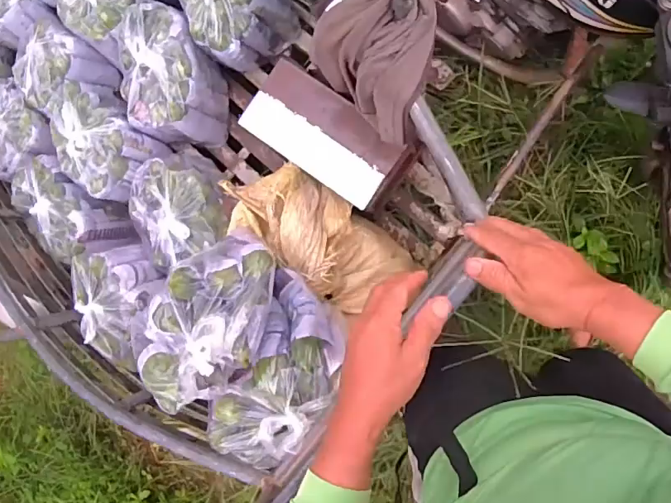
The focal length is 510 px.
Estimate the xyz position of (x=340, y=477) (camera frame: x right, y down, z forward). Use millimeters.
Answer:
(-5, 197, 421)

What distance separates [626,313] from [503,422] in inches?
8.06

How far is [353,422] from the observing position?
1.416 feet

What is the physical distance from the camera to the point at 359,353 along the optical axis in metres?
0.453

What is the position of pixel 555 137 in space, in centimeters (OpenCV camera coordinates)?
(50.3, -27.1, 108.7)

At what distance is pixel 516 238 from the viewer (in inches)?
18.65

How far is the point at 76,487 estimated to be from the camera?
4.695 feet

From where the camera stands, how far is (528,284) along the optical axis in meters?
0.443

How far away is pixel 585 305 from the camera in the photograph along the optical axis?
409 millimetres

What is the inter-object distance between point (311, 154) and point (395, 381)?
56.5 centimetres

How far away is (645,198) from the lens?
1.031 m

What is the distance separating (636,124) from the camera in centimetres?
94.4

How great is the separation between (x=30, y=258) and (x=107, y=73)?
461mm

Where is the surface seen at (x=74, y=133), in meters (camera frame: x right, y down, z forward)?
(-0.548, -0.229, 0.919)

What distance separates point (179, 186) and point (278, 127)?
0.220 meters

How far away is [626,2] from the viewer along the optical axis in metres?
0.565
